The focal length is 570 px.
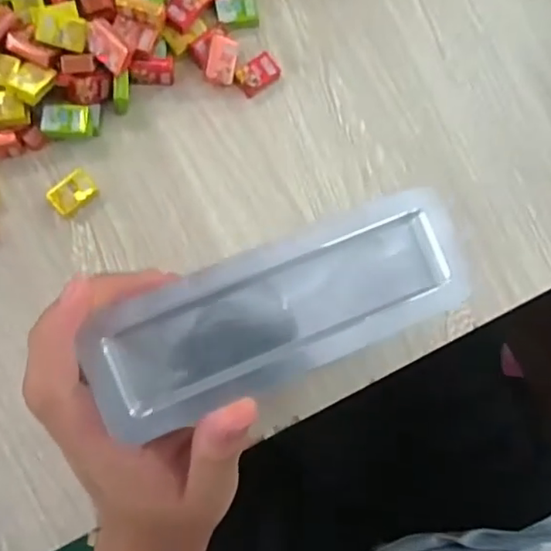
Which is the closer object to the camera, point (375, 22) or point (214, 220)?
point (214, 220)

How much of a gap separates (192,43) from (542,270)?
25.4 cm

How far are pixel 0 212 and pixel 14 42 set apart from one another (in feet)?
0.313

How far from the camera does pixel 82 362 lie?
19.0cm

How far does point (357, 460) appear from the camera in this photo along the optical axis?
1.605 feet

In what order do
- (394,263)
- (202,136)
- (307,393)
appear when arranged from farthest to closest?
(202,136) → (307,393) → (394,263)

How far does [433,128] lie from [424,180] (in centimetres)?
3.5

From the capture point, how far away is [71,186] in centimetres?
33.4

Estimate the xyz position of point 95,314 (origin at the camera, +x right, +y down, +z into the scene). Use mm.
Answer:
(-62, 14, 194)

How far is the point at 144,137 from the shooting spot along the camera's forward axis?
1.161 feet

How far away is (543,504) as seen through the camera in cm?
47.3

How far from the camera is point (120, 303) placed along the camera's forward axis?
201 millimetres

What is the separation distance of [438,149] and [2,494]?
326mm

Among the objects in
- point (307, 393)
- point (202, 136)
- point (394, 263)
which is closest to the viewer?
point (394, 263)

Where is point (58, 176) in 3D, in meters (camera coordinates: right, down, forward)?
(-0.130, -0.059, 0.342)

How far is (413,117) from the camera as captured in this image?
1.204ft

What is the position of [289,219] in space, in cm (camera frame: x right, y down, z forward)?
(0.8, -3.3, 34.5)

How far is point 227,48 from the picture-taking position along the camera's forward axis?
351mm

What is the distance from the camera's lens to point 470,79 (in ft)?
1.223

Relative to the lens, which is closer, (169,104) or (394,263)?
(394,263)

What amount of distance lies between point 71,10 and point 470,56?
243 mm

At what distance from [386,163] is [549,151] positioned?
0.343 ft
